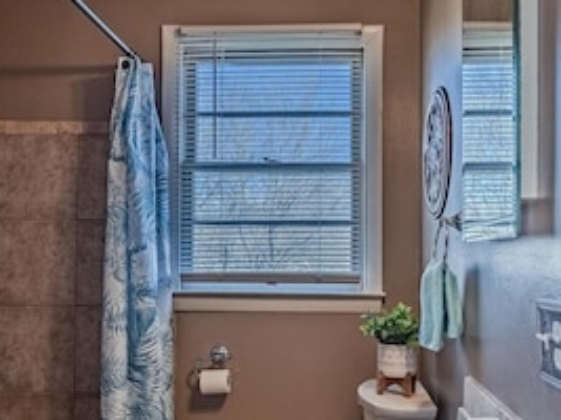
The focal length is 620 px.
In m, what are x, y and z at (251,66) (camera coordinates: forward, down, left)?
(2.61, -0.58, 0.11)

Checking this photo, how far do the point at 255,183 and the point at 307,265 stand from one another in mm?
401

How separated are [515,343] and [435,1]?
1422mm

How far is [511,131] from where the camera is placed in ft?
4.13

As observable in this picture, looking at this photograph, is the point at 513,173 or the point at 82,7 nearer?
the point at 513,173

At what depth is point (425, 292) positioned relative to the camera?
176 centimetres

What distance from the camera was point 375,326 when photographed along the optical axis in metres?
2.08

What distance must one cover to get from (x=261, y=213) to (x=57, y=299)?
2.93ft

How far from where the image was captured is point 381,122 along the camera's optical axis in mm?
2542

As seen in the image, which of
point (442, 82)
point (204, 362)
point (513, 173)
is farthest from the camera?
point (204, 362)

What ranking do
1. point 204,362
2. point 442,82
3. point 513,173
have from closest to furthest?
1. point 513,173
2. point 442,82
3. point 204,362

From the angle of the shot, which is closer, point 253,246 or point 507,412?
point 507,412

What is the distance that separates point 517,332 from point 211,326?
1495mm

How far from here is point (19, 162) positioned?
8.51 feet

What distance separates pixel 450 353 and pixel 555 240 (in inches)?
36.3

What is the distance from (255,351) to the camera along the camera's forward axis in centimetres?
247

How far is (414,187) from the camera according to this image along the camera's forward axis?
2.50 metres

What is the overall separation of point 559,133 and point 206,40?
6.06 feet

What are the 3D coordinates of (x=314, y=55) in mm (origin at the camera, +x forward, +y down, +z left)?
(2594, -620, -142)

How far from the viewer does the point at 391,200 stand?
250cm

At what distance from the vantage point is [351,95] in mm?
2578

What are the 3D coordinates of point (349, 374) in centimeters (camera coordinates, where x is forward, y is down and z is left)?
(243, 67, -28)

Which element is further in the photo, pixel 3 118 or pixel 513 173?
pixel 3 118
